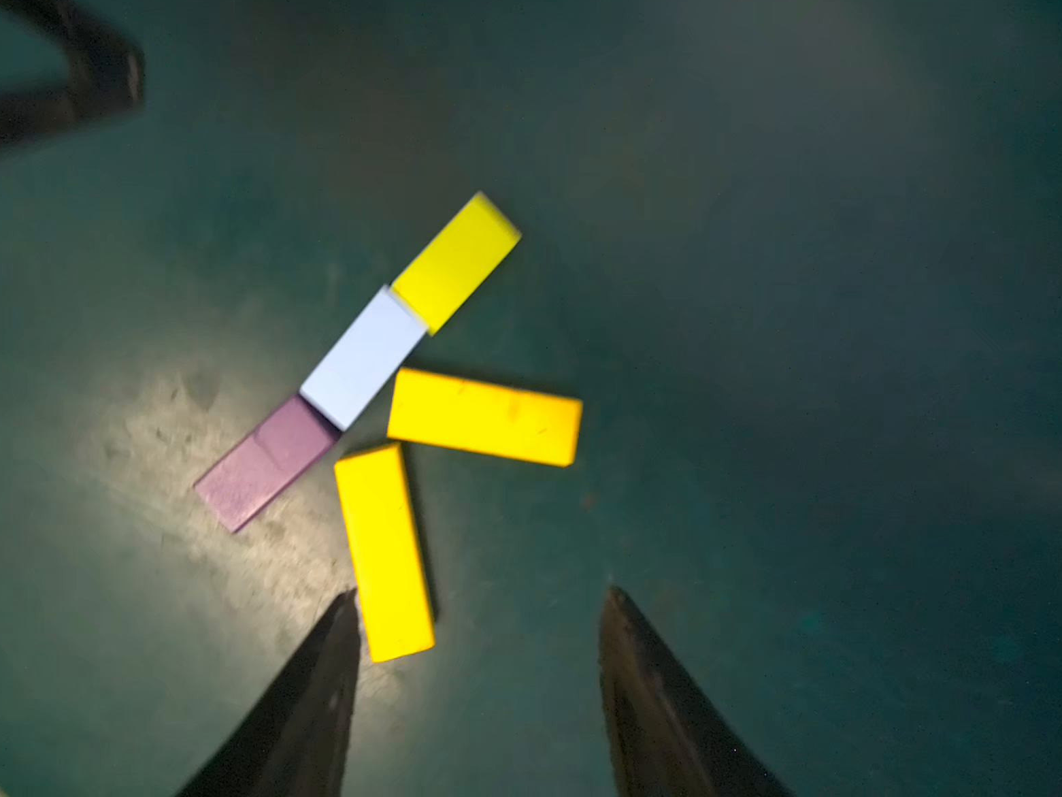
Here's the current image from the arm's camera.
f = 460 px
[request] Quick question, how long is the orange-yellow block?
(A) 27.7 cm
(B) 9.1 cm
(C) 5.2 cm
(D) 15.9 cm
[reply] (B)
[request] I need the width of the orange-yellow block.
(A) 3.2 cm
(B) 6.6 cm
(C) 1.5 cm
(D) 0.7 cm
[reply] (A)
